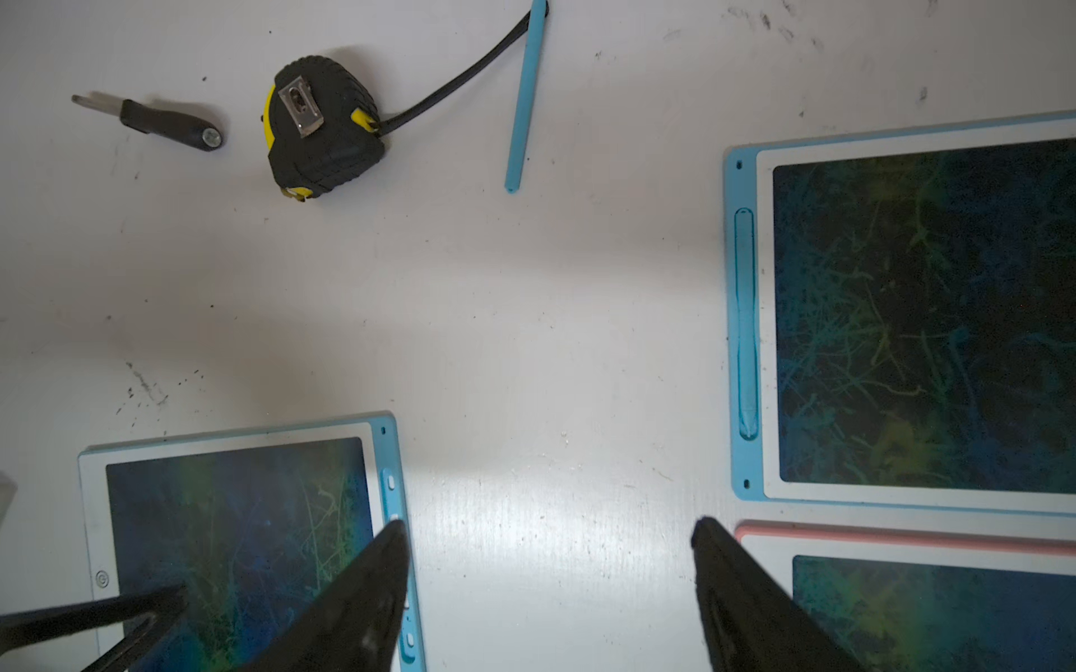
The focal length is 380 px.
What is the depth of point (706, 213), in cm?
22.9
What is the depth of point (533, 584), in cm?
24.4
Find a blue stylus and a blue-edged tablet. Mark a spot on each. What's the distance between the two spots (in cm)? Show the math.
Blue stylus: pixel (528, 80), depth ≈ 24.4 cm
Blue-edged tablet: pixel (902, 248), depth ≈ 20.7 cm
Gap in the image plane ≈ 23.4 cm
Depth gap = 24.4 - 20.7 = 3.7 cm
Straight-line distance = √(gap in the image plane² + depth gap²) = √(23.4² + 3.7²) = 23.7 cm
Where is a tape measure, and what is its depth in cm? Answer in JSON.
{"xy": [327, 129], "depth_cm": 23.9}
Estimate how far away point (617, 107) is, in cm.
23.9
